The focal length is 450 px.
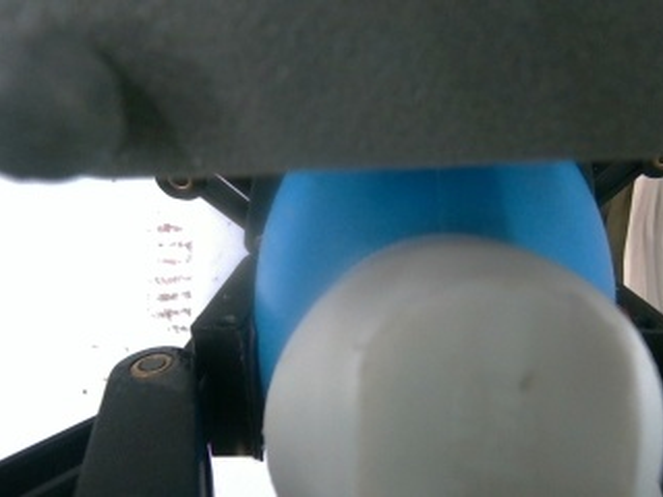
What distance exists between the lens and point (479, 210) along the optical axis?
6.3 centimetres

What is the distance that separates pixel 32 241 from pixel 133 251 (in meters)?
0.067

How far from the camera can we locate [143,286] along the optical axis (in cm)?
30.6

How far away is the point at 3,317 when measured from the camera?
0.317 m

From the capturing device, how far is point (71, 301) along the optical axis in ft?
1.022

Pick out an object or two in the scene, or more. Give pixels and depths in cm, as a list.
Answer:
- white cap (463, 373): 5.1 cm

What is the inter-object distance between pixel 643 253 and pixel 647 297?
0.110 ft

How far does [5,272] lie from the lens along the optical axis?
31.4 centimetres

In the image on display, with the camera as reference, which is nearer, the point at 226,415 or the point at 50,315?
the point at 226,415

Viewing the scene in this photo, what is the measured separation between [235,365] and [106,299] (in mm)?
270

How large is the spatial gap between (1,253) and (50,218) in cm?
4.1

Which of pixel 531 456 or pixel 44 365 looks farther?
pixel 44 365

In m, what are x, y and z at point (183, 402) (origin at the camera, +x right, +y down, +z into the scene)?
(-0.021, 0.022, 0.065)

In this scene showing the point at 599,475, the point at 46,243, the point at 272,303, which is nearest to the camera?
the point at 599,475

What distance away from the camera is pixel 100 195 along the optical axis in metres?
0.304

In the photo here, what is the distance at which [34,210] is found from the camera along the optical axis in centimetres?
30.9

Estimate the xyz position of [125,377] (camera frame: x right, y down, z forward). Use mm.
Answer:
(-31, 20, 70)

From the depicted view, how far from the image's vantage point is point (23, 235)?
1.020 ft
